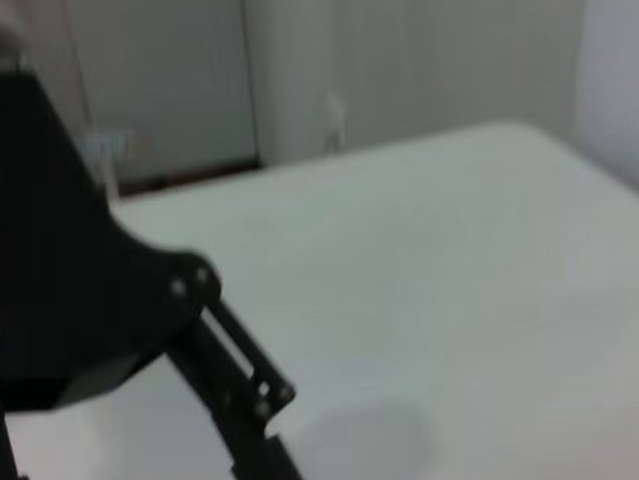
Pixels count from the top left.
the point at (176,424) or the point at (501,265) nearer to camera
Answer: The point at (176,424)
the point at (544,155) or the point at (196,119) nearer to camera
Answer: The point at (544,155)
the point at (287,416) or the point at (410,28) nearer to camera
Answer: The point at (287,416)
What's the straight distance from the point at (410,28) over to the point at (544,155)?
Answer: 43.2 cm
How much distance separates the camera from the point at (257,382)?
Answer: 26.0 cm
